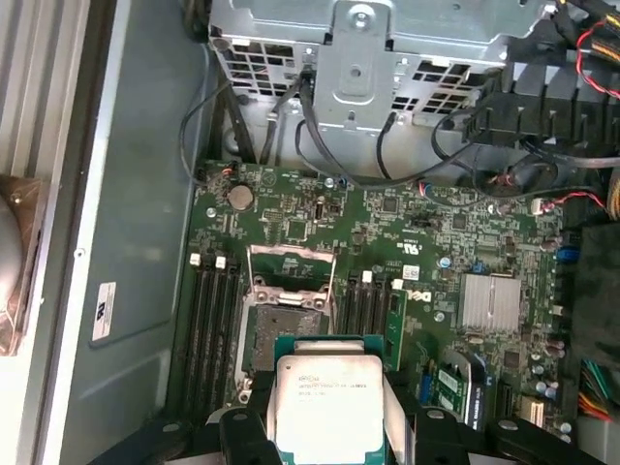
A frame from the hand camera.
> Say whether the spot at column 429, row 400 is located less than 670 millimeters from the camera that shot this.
Yes.
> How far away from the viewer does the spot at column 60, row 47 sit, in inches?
Roughly 14.1 inches.
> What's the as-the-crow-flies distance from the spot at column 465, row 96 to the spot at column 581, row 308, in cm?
Roughly 17.8 centimeters.
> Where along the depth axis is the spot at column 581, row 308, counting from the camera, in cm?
Roughly 27.5 centimeters.
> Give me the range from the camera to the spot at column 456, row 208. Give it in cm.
Roughly 31.6 centimeters.
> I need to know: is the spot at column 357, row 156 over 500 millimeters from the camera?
No.
